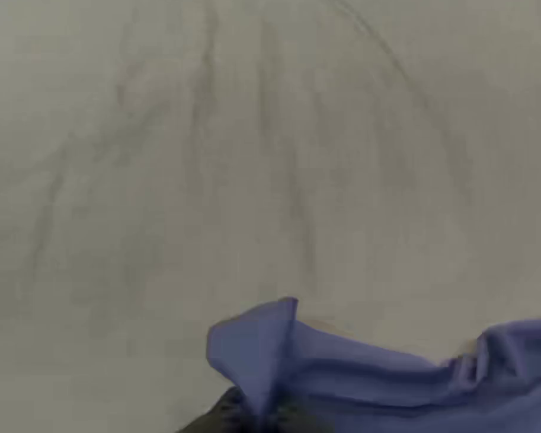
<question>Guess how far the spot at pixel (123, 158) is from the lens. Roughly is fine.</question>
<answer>7in</answer>
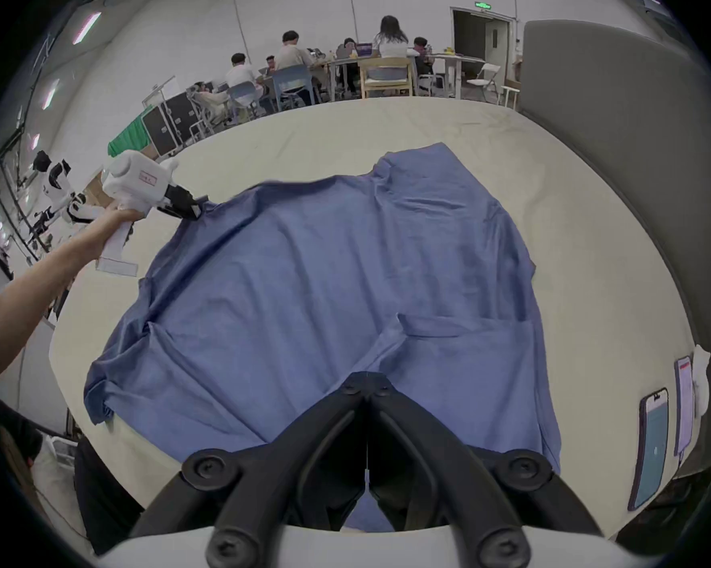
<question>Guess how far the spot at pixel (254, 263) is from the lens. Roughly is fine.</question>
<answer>11in</answer>
